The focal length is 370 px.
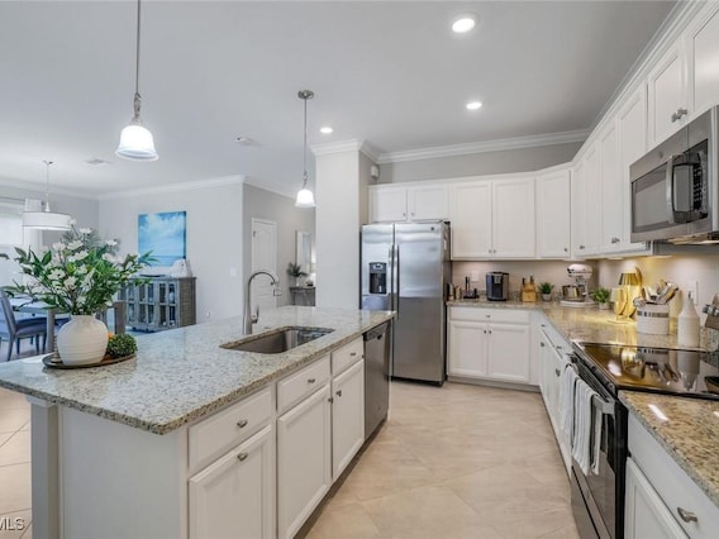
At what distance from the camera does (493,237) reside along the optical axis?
13.3 ft

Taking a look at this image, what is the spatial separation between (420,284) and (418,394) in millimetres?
1097

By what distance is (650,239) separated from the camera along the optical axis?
178 cm

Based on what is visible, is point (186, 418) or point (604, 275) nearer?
point (186, 418)

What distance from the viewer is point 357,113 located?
3.41m

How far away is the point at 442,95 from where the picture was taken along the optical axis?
311cm

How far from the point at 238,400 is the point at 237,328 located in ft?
3.55

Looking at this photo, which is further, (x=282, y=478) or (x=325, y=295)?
(x=325, y=295)

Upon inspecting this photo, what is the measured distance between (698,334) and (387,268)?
2494 mm

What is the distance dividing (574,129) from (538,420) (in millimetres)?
2924

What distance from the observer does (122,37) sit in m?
2.24

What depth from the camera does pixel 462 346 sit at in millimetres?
3869

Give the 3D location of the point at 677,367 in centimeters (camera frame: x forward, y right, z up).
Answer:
(149, 124, -38)

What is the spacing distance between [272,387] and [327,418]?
0.58 meters

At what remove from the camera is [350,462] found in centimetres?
228

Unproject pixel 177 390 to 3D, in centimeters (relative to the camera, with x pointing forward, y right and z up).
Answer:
(118, -60, -40)

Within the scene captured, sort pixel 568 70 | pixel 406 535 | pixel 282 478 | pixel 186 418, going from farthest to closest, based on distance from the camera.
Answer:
pixel 568 70 → pixel 406 535 → pixel 282 478 → pixel 186 418

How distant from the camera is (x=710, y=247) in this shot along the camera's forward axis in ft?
6.54

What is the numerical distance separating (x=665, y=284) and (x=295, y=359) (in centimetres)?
236

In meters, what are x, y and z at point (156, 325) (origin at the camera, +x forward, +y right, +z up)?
(6.15, -3.51, -0.97)

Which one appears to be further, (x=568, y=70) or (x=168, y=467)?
(x=568, y=70)

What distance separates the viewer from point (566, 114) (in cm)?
355

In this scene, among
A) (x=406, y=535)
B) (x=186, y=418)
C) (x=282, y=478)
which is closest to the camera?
(x=186, y=418)
